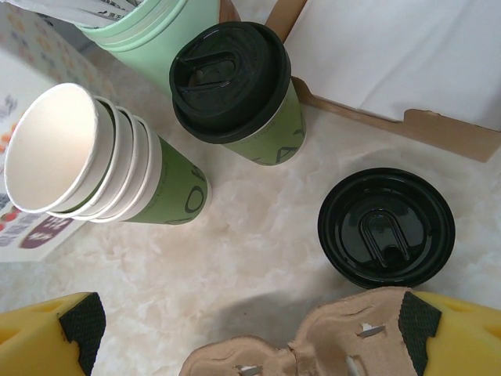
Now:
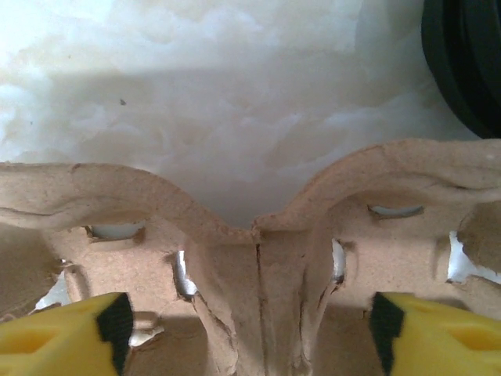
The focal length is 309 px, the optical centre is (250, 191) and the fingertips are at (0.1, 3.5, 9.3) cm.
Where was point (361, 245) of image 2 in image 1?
[362, 356]
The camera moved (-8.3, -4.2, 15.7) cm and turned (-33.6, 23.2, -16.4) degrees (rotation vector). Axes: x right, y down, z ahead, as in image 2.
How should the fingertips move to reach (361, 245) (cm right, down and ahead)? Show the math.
In image 1: (362, 356)
Lens distortion: small
Without the rotation = (362, 356) rotated by (33.6, -23.2, 16.4) degrees = (207, 163)
Disparity in x = 207 - 361 = -154 px
Pixels from centre = 207 - 250 = -43 px
Depth = (focal length * move right - pixels from centre * move ahead) / disparity = (309 * (-8.3) - (-43) * 15.7) / (-154) = (-2564.7 - (-675.1)) / (-154) = -1889.6 / (-154) = 12.3 cm
Right of the camera = (x - centre x) * depth / focal length = (361 - 250) * 12.3 / 309 = 4.4 cm
Down from the camera = (y - centre y) * depth / focal length = (245 - 191) * 12.3 / 309 = 2.1 cm
From the fingertips = (right, down, depth) - fingertips = (4.4, 2.1, 12.3) - (0.1, 3.5, 9.3) = (4.3, -1.4, 3.0) cm
If I closed now, would that point be between the fingertips? no
